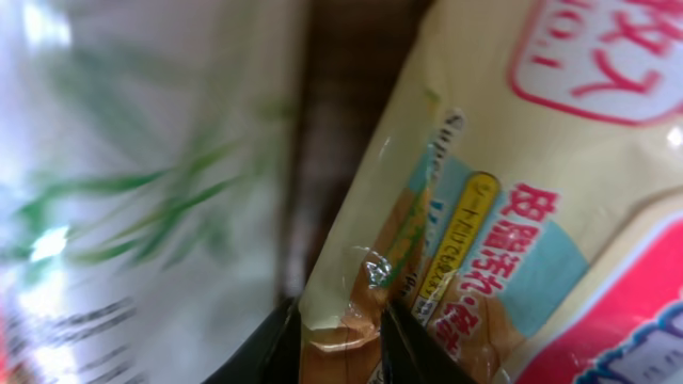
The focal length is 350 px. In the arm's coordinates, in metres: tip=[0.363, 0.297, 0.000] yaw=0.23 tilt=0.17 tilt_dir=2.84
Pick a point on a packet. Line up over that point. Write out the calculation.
Packet: pixel (525, 153)
Spot straight below the gripper: (342, 297)
Error right in the image: about 0.044 m
Error up in the image: about 0.045 m
Image right, in the arm's axes = (cos(yaw), sin(yaw)) = (cos(0.23), sin(0.23)) = (0.974, 0.228)
Image up, in the arm's axes = (-sin(yaw), cos(yaw)) = (-0.228, 0.974)
Move = error right * image right + error up * image up = 0.044 * (0.974, 0.228) + 0.045 * (-0.228, 0.974) = (0.033, 0.054) m
New position = tip + move = (0.363, 0.297) + (0.033, 0.054) = (0.396, 0.351) m
Length of the move = sqrt(0.033^2 + 0.054^2) = 0.063 m
Lined up to begin with (within 0.02 m)? 0.063 >= 0.02, so no
